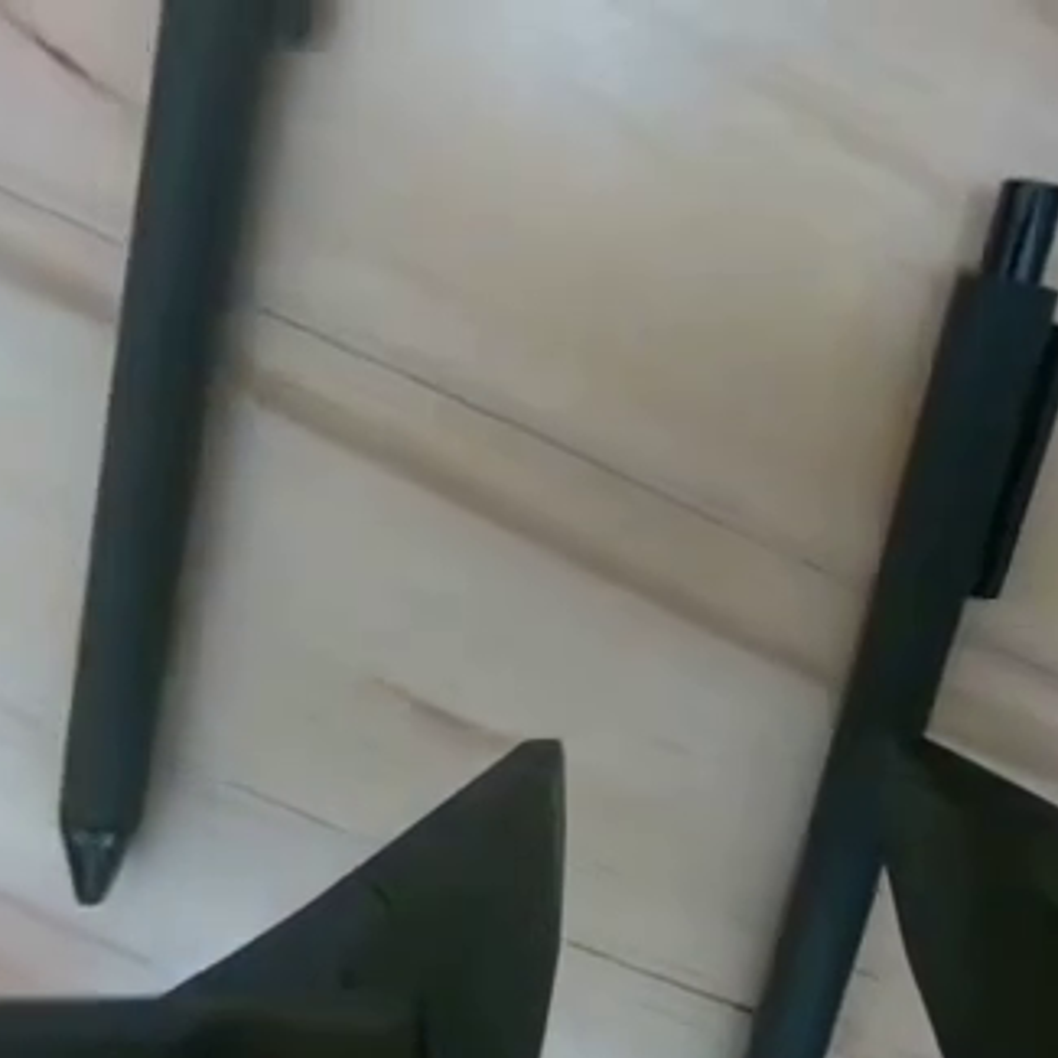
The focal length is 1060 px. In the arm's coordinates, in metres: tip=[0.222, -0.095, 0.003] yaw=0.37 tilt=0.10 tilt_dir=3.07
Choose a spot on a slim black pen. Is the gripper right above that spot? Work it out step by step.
Slim black pen: at (896, 701)
Where the gripper would land: (724, 703)
Error right in the picture: about 0.020 m
Error up in the picture: about 0.002 m
Picture right, in the arm's axes = (cos(yaw), sin(yaw)) = (cos(0.37), sin(0.37)) = (0.932, 0.362)
Picture up, in the arm's axes = (-sin(yaw), cos(yaw)) = (-0.362, 0.932)
Move = error right * picture right + error up * picture up = 0.020 * (0.932, 0.362) + 0.002 * (-0.362, 0.932) = (0.018, 0.009) m
Target = tip + move = (0.222, -0.095) + (0.018, 0.009) = (0.240, -0.086) m
Distance to move = sqrt(0.018^2 + 0.009^2) = 0.02012 m
Lined up (within 0.02 m)? 0.02012 >= 0.02, so no
